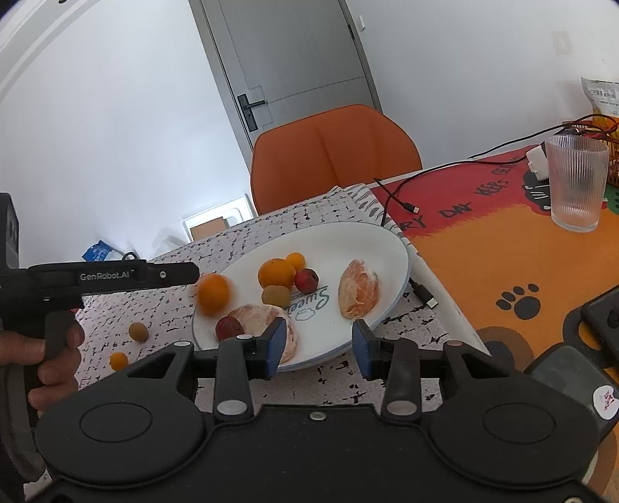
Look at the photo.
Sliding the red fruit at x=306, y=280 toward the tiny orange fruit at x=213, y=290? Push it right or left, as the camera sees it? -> left
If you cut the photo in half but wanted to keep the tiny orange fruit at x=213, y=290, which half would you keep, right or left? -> left
